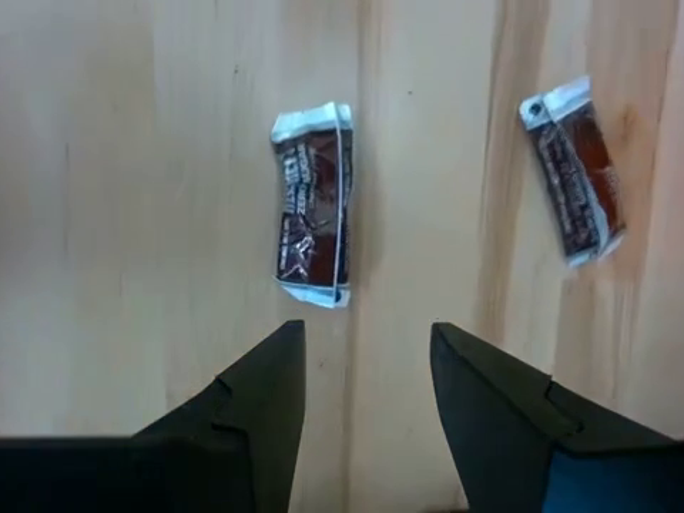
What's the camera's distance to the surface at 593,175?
19.2 centimeters
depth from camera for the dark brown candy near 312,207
17.1 centimeters
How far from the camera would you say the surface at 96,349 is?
17.5 centimeters
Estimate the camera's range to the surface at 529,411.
6.6 centimeters
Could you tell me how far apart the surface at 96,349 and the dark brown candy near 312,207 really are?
10.1 centimeters
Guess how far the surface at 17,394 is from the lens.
17.2 centimeters
